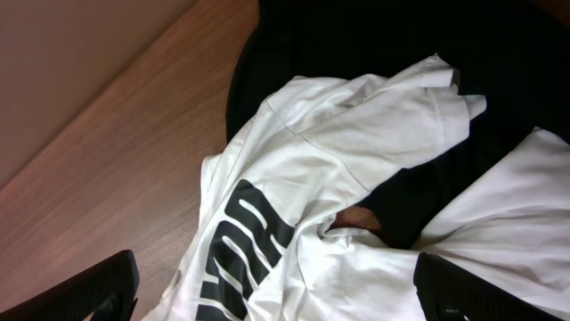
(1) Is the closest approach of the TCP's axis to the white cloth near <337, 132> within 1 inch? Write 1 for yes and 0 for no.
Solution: 0
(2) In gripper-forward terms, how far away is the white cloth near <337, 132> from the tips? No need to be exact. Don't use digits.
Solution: Seven inches.
